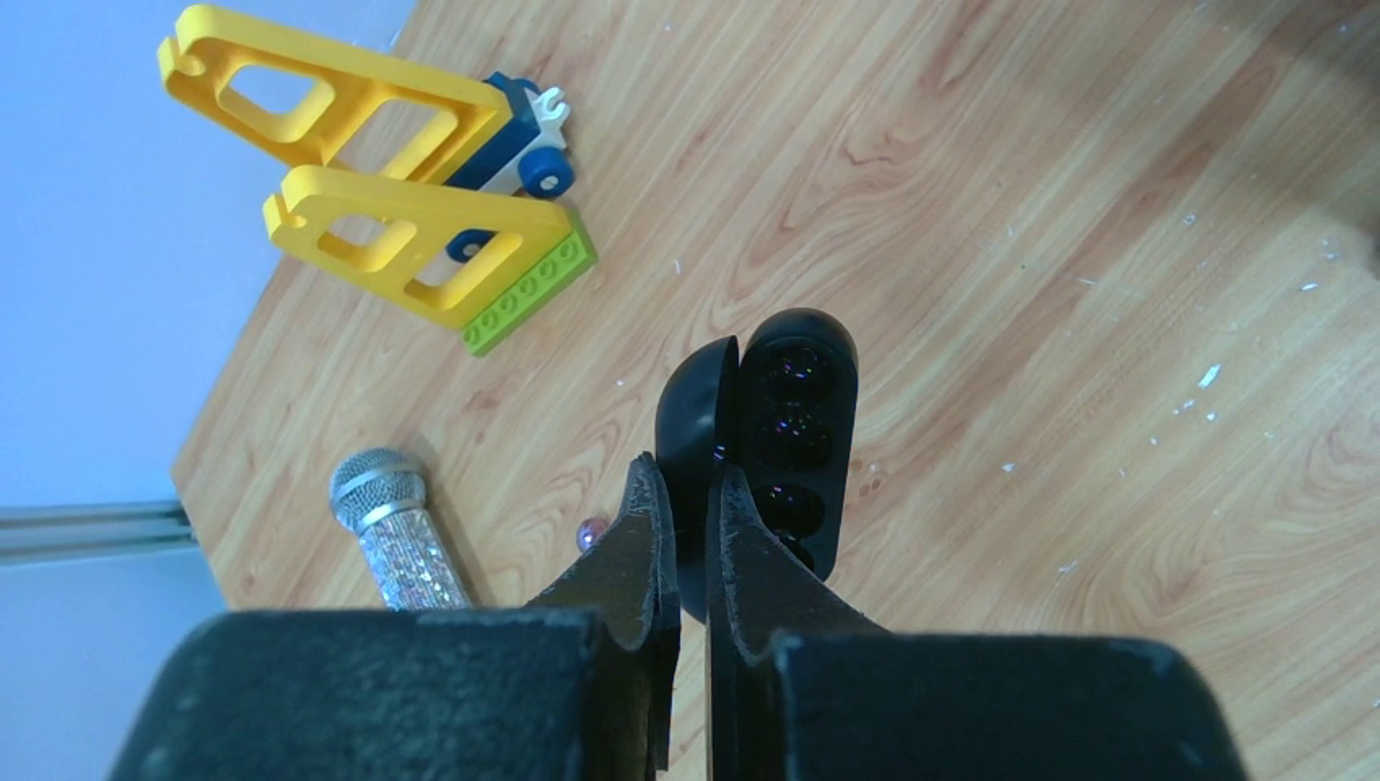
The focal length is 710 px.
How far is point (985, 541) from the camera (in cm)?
26.3
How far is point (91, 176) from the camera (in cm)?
41.8
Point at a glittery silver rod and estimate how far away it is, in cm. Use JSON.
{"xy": [404, 552], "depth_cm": 37.6}
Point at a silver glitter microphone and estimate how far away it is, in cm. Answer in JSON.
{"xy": [376, 480], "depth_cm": 38.3}
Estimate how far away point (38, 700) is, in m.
0.461
